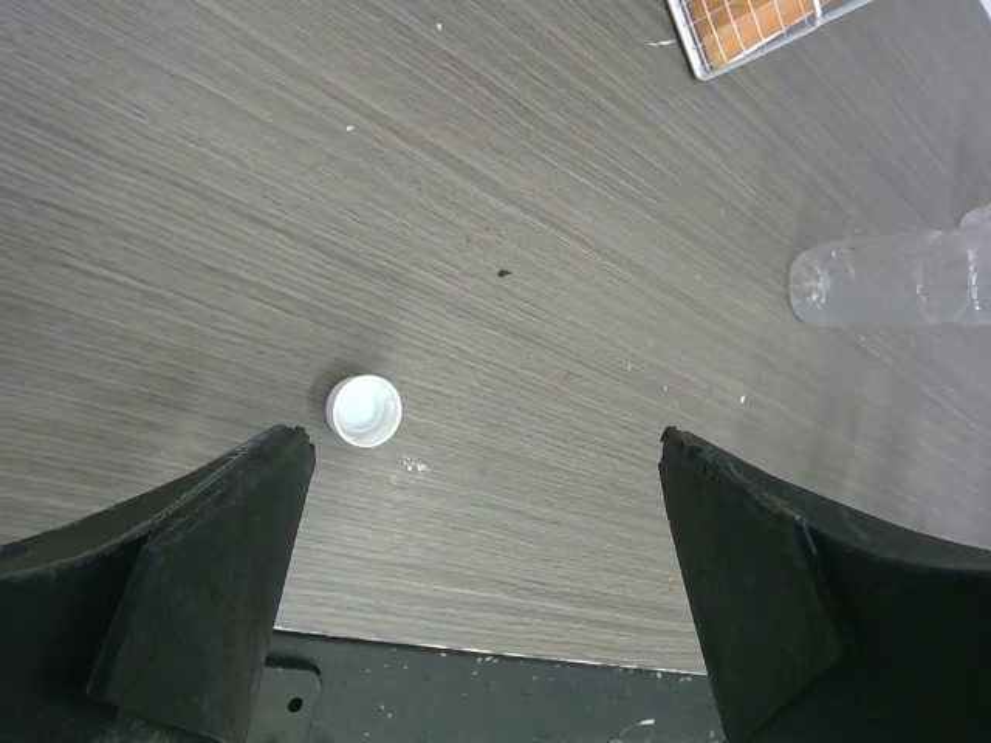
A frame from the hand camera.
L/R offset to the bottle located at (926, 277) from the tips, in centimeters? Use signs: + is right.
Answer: +27.3
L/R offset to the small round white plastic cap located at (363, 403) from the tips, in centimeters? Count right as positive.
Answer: -5.3
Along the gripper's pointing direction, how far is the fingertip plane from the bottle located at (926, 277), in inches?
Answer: 7.9
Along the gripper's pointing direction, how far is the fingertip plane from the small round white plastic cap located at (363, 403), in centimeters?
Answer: 7.6
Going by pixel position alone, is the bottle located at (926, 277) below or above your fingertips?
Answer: above
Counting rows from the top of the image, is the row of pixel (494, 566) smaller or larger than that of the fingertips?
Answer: larger
